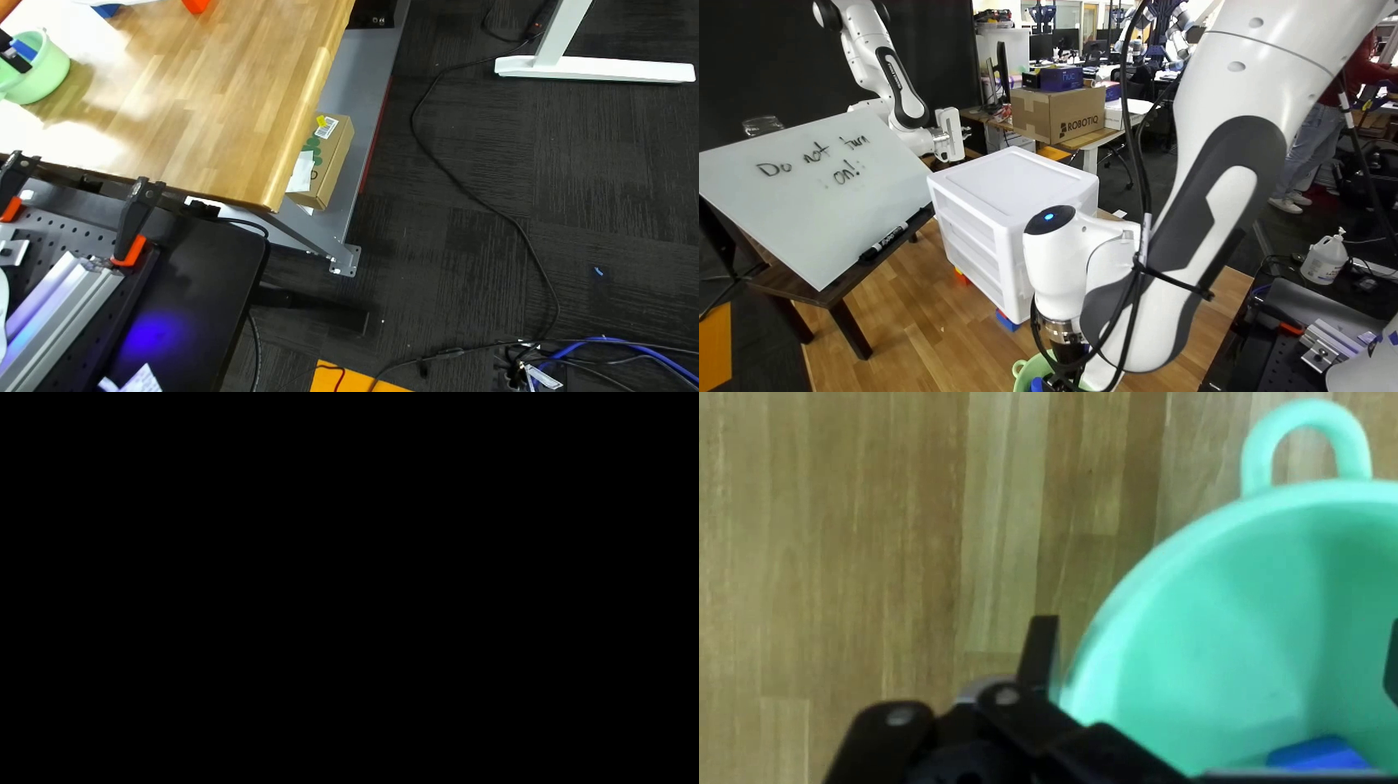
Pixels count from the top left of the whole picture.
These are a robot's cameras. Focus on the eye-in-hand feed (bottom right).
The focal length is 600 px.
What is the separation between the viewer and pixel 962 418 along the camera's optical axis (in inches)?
8.24

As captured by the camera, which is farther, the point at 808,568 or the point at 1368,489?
the point at 808,568

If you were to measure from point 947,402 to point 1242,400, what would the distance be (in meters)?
0.100

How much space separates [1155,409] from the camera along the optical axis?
0.201 metres

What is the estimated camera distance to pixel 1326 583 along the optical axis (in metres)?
0.206

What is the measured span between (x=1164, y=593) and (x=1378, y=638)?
0.258ft

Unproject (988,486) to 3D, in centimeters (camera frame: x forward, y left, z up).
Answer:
(21.3, 2.1, 3.5)

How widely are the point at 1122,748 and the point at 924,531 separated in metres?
0.145

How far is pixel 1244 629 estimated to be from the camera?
213 millimetres

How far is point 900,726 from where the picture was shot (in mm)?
108

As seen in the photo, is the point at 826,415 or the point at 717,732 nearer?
the point at 826,415

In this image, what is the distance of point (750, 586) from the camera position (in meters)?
0.230

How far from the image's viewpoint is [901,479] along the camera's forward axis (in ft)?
0.709

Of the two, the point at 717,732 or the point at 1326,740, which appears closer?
the point at 1326,740

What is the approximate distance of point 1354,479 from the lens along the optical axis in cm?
15.8

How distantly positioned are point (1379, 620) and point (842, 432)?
0.655ft

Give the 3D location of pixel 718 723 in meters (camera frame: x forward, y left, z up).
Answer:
(0.243, 0.122, -0.050)
